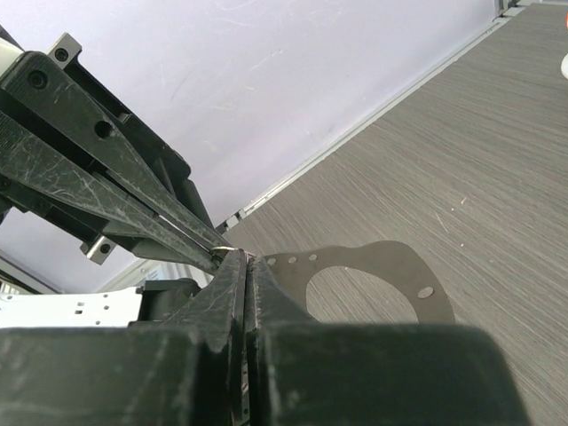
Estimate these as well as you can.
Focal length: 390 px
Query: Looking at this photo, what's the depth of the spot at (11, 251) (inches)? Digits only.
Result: 25.1
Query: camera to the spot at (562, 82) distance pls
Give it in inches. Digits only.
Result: 21.5
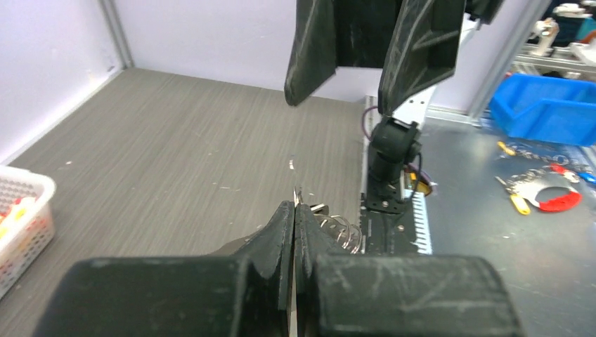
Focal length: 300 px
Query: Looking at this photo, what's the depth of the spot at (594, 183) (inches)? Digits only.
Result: 26.5
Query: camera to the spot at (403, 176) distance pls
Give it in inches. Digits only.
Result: 25.5
